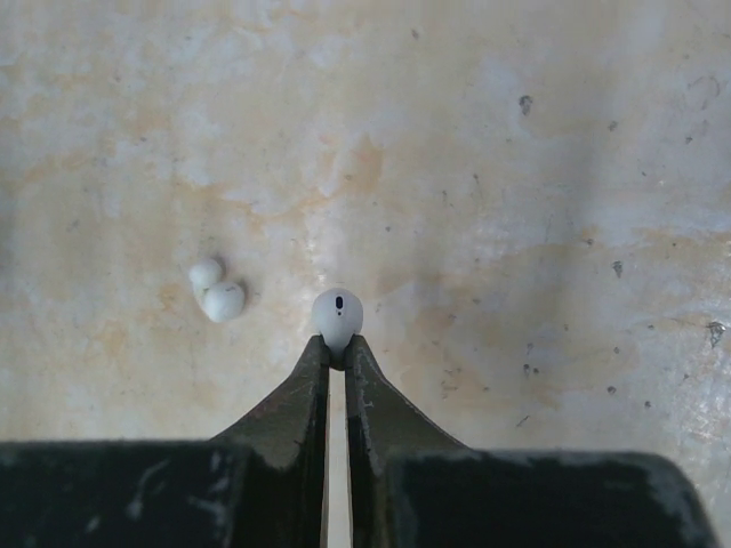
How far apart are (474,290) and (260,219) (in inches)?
3.53

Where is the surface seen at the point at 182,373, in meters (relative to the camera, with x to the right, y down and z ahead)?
(-0.085, 0.046, 0.227)

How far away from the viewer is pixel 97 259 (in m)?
0.244

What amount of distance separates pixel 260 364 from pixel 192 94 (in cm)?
11.8

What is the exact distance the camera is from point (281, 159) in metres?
0.192

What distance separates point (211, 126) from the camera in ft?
0.672

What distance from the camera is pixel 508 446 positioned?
166 millimetres

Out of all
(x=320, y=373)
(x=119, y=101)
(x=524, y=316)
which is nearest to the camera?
(x=320, y=373)

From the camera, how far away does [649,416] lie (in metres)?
0.147

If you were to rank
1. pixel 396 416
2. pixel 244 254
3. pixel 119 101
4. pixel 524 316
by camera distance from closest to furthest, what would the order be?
pixel 396 416 < pixel 524 316 < pixel 244 254 < pixel 119 101

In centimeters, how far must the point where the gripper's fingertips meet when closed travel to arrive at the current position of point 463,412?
5.4

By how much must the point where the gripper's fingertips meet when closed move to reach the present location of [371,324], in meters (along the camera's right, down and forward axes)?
(0.010, -0.003, 0.034)

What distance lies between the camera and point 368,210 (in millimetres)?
179

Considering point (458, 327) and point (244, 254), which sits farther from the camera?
point (244, 254)

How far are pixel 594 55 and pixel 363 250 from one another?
9.4 centimetres

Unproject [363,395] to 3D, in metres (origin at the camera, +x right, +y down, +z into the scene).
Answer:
(0.000, 0.024, 0.096)

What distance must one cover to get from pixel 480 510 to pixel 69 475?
0.027 metres

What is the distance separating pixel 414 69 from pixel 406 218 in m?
0.050

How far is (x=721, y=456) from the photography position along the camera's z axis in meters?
0.140

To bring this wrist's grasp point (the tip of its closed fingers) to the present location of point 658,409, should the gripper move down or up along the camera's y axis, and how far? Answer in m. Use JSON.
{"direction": "down", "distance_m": 0.018}

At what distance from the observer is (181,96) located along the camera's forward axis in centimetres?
21.0

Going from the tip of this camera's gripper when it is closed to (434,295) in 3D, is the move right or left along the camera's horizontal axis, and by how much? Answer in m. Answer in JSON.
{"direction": "right", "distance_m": 0.031}

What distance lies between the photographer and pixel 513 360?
0.532 ft

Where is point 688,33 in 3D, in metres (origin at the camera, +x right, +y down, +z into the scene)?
(0.086, -0.064, 0.133)

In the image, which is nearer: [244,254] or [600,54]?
[600,54]

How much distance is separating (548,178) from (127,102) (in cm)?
18.8

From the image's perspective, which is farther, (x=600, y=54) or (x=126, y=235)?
(x=126, y=235)
